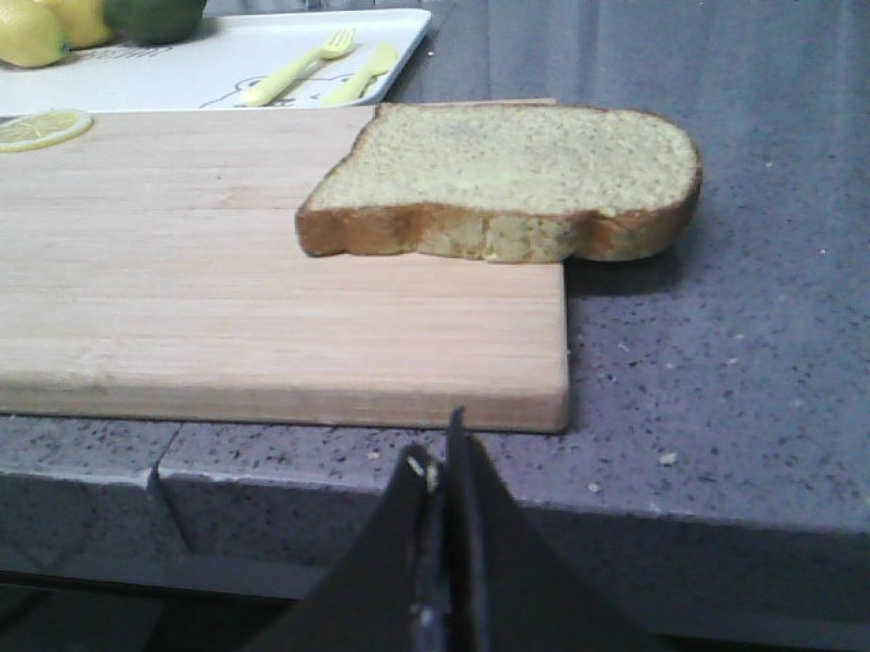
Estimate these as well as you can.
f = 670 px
Say the depth of the bread at (509,177). No need to be exact.
25 cm.
Would the tool's pointing direction hit within 3.3 cm of the board at (271,299)? True or false?
False.
Looking at the image, does the bread at (509,177) sit to the right of the end effector? True or false?
True.
Question for the scene: gripper goes 8.8 cm ahead in its facing direction — is the board at (271,299) still beyond it? True or false?
True.
